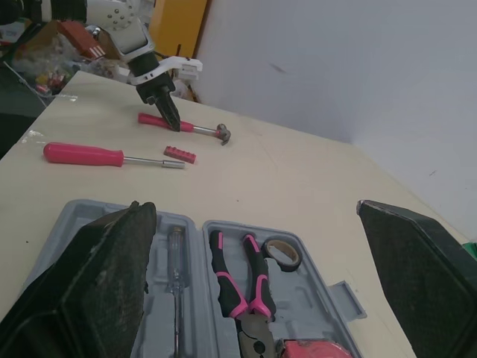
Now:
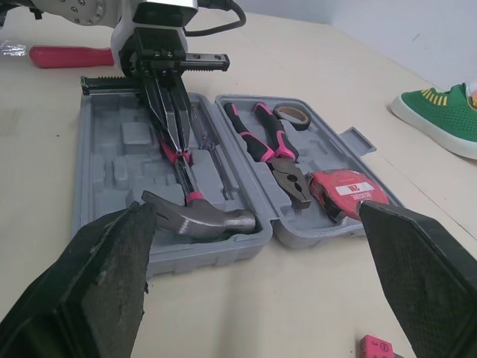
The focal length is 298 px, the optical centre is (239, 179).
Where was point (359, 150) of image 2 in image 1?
[347, 313]
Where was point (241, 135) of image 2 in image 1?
[217, 275]
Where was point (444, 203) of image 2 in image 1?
out of view
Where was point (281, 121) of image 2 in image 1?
[267, 260]
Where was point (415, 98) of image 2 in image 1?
hidden
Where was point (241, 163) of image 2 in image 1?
[204, 319]
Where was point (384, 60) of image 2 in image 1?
[398, 189]
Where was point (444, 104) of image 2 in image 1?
hidden
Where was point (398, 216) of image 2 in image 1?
on the gripper
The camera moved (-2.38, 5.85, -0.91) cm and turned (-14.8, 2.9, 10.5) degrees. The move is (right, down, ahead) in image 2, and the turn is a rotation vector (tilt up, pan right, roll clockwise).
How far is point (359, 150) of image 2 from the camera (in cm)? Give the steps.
Same point in image 1: (347, 313)
Lens distortion: small
Without the rotation = (347, 313) rotated by (14.8, -2.9, -10.5) degrees = (338, 209)
Parallax in y = 209 − 150 = 59 px
Pixels from centre = 209 − 179 = 30 px
Depth = (focal length × move down − pixels from centre × move ahead) / parallax = (298 × 5.85 − 30 × (-0.91)) / 59 = (1743.3 − (-27.3)) / 59 = 1770.6 / 59 = 30.0 cm
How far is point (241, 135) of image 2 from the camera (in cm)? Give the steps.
Same point in image 1: (217, 275)
Lens distortion: small
Without the rotation = (217, 275) rotated by (14.8, -2.9, -10.5) degrees = (213, 199)
Parallax in y = 199 − 135 = 64 px
Pixels from centre = 199 − 179 = 20 px
Depth = (focal length × move down − pixels from centre × move ahead) / parallax = (298 × 5.85 − 20 × (-0.91)) / 64 = (1743.3 − (-18.2)) / 64 = 1761.5 / 64 = 27.5 cm
